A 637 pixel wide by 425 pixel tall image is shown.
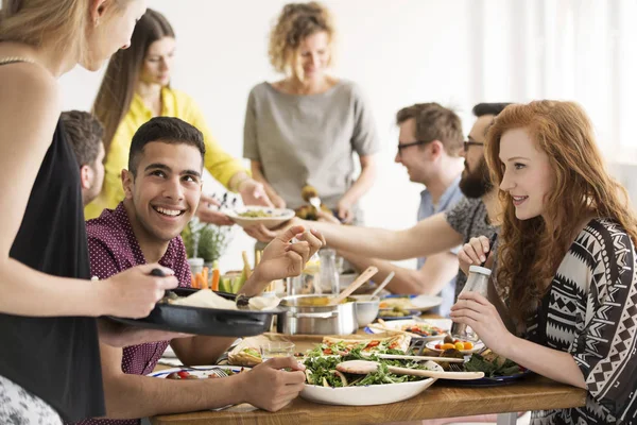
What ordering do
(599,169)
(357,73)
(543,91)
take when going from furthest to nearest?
(357,73)
(543,91)
(599,169)

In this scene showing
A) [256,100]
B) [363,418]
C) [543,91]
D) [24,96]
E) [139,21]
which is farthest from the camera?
[543,91]

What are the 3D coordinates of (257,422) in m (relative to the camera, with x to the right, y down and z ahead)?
(-0.12, 0.42, 1.66)

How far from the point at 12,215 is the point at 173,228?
34.5 inches

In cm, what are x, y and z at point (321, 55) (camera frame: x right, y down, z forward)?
(2, -89, 473)

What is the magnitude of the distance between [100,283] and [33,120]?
27 centimetres

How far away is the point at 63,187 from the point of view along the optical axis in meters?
1.36

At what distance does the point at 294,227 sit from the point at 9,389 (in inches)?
39.7

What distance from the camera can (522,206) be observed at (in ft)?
6.87

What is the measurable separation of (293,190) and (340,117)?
51cm

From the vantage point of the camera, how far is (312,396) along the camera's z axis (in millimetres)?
1738

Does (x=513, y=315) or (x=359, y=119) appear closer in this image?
(x=513, y=315)

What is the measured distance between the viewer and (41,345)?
4.43 feet

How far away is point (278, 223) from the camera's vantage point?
324cm

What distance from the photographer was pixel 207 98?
658cm

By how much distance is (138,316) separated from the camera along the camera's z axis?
1313 millimetres

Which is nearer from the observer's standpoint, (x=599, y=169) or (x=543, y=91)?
(x=599, y=169)

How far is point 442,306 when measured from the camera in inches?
140

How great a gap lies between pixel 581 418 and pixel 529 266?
17.4 inches

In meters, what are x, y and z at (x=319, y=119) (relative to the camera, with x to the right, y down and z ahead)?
(0.00, -0.55, 4.89)

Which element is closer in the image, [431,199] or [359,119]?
[431,199]

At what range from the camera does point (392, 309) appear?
9.52ft

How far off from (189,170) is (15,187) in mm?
913
